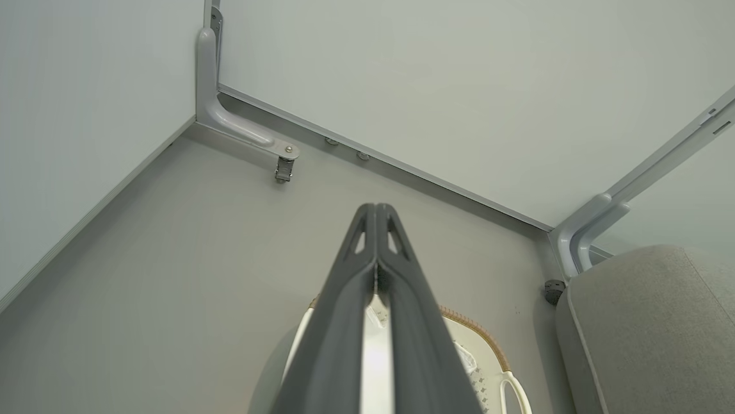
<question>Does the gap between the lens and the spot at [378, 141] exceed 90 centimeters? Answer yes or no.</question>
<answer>No</answer>
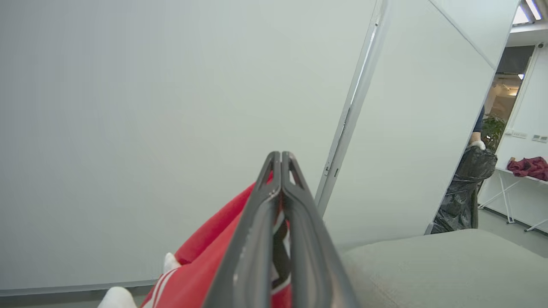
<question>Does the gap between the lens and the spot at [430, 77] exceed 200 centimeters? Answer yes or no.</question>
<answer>No</answer>
